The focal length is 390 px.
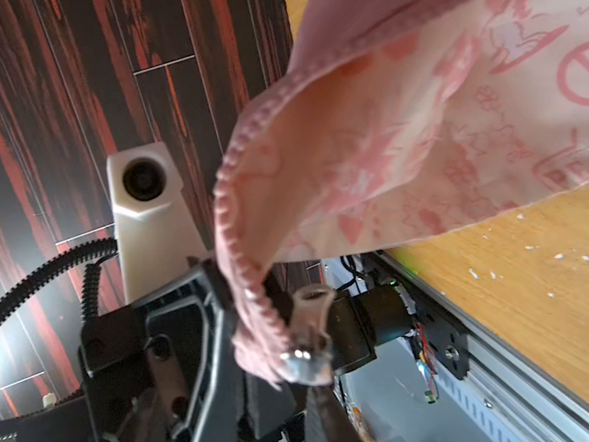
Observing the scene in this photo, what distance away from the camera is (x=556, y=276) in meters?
0.330

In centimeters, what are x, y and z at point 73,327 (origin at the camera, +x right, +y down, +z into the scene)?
(-43.5, 19.6, 71.7)

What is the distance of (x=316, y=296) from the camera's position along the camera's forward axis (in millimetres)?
114

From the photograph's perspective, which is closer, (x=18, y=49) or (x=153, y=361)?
(x=153, y=361)

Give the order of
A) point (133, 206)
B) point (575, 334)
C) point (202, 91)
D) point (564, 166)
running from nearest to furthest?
point (133, 206) < point (564, 166) < point (575, 334) < point (202, 91)

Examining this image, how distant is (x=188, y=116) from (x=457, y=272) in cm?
47.9

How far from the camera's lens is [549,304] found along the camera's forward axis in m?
0.345

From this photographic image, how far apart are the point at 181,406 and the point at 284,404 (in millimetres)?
43

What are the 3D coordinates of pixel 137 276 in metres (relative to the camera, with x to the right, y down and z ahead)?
(-0.080, 0.026, 0.188)

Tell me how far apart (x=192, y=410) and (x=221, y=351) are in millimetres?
27

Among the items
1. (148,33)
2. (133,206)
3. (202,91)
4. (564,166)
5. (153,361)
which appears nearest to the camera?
(153,361)

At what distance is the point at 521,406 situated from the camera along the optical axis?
41.7cm

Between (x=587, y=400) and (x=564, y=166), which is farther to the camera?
(x=587, y=400)

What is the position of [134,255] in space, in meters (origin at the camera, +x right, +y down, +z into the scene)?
(-0.081, 0.016, 0.187)

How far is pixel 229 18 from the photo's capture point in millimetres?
644

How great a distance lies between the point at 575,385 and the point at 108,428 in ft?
1.151

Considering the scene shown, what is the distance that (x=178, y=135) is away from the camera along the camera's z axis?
0.676 metres

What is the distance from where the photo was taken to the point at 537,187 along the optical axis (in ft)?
0.726

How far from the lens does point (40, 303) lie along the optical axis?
0.676 metres

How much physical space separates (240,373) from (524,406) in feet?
1.279

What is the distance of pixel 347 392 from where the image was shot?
1.000 meters

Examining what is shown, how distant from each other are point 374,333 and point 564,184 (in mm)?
329
